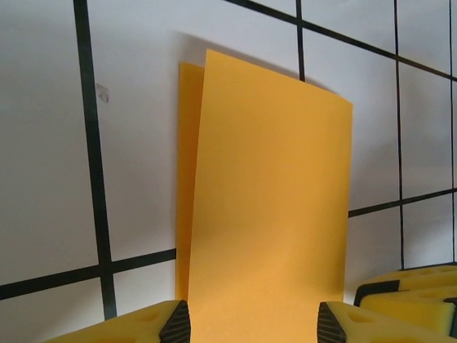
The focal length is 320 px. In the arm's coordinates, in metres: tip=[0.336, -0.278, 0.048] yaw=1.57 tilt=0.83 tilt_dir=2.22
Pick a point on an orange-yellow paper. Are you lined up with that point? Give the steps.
Orange-yellow paper: at (262, 228)
Going straight down, the gripper lands at: (191, 290)
Error right in the image ≈ 0.034 m
Error up in the image ≈ 0.021 m
Image right, in the arm's axes = (cos(yaw), sin(yaw)) = (cos(1.57), sin(1.57)) = (0.001, 1.000)
Image up, in the arm's axes = (-sin(yaw), cos(yaw)) = (-1.000, 0.001)
Move = error right × image right + error up × image up = 0.034 × (0.001, 1.000) + 0.021 × (-1.000, 0.001) = (-0.021, 0.034) m
Target = tip + move = (0.336, -0.278) + (-0.021, 0.034) = (0.315, -0.244) m
Distance to move = √((-0.021)² + 0.034²) = 0.040 m
Lined up (within 0.02 m)? 0.040 ≥ 0.02, so no
